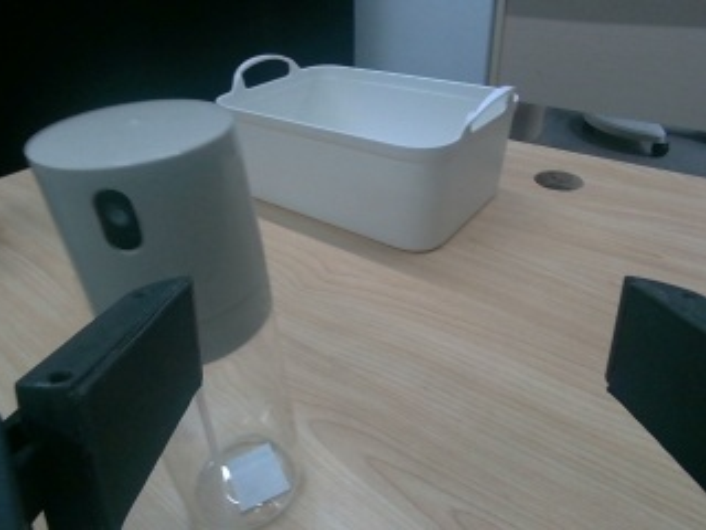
**Question:** Which of these two is further from the camera: point (x=618, y=36), point (x=87, y=358)? Answer in a sentence.
**Answer:** Looking at point (x=618, y=36) and point (x=87, y=358), the one further back is point (x=618, y=36).

**Question:** How far into the scene is point (x=349, y=279), counting from the camera? Answer in a sentence.
**Answer:** Relative to the camera, point (x=349, y=279) sits at a depth of 0.376 metres.

**Question:** Point (x=455, y=107) and point (x=349, y=279): distance? Tell me briefly.
**Answer:** Straight-line distance, point (x=455, y=107) to point (x=349, y=279): 0.231 metres.

**Question:** What depth would a depth sensor at the camera report for point (x=455, y=107)? Answer in a sentence.
**Answer:** The distance between the camera and point (x=455, y=107) comes out to 0.487 metres.

**Question:** Report the depth value at point (x=60, y=54). Answer in a sentence.
**Answer:** Seen from the camera, point (x=60, y=54) lies at a depth of 1.146 metres.

